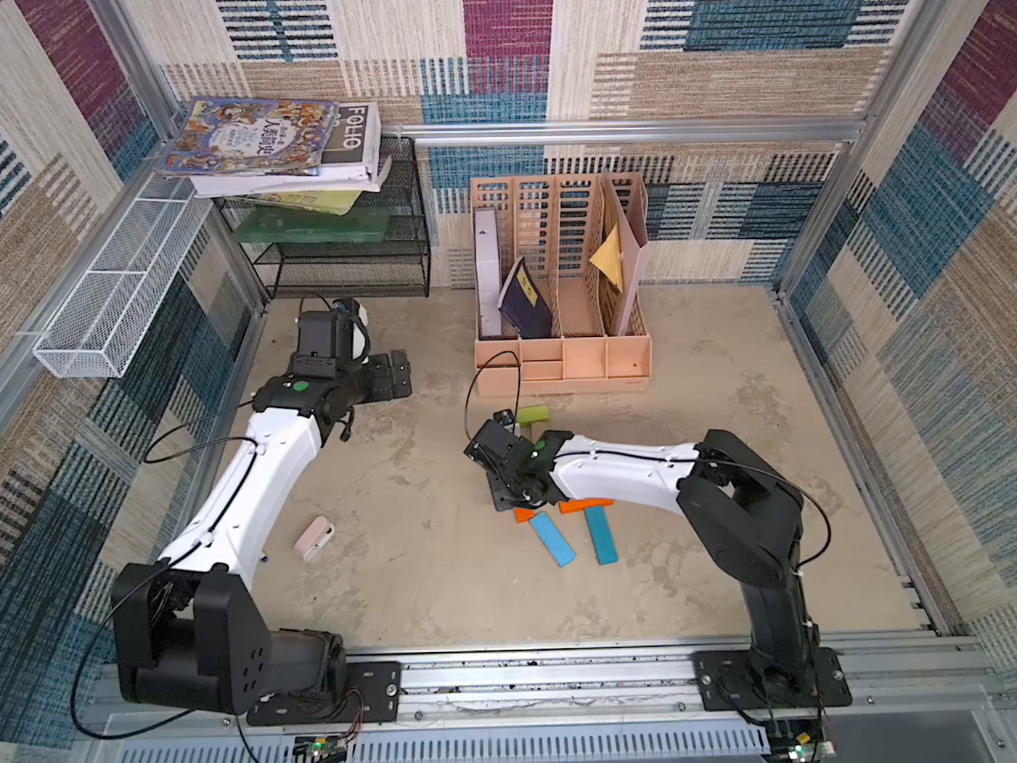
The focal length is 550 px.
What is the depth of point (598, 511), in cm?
91.8
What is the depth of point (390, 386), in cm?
75.5
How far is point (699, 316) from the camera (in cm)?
121.5
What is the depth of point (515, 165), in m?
1.040
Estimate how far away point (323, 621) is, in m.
0.811
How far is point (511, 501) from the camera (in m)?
0.831
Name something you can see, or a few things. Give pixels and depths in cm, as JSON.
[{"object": "teal building block", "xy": [604, 547], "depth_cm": 87.6}, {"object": "pink folder in organizer", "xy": [628, 194], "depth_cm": 108.9}, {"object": "yellow paper envelope", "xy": [606, 258], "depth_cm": 92.5}, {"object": "black wire shelf rack", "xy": [398, 267], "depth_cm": 121.9}, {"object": "green folder on shelf", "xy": [284, 223], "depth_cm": 99.2}, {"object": "colourful illustrated book", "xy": [234, 136], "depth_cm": 82.9}]
